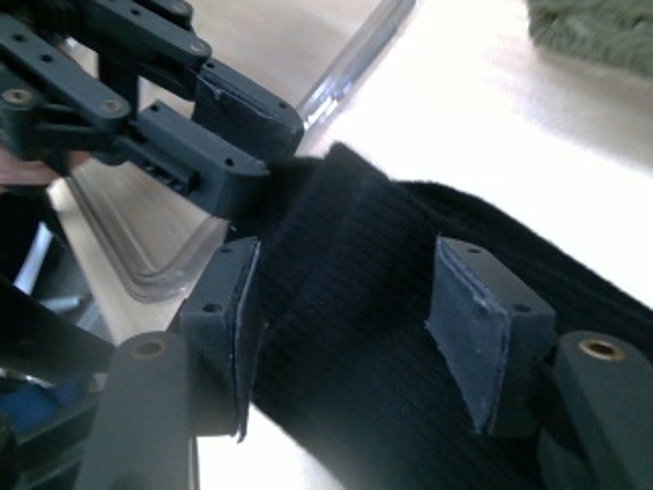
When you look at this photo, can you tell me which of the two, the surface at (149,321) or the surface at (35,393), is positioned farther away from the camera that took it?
surface at (35,393)
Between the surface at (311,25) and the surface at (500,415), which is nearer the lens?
surface at (500,415)
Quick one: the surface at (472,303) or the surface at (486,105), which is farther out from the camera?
surface at (486,105)
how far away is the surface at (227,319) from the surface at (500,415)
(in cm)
4.7
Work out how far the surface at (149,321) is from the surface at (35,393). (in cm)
18.0
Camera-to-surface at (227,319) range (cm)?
6.8
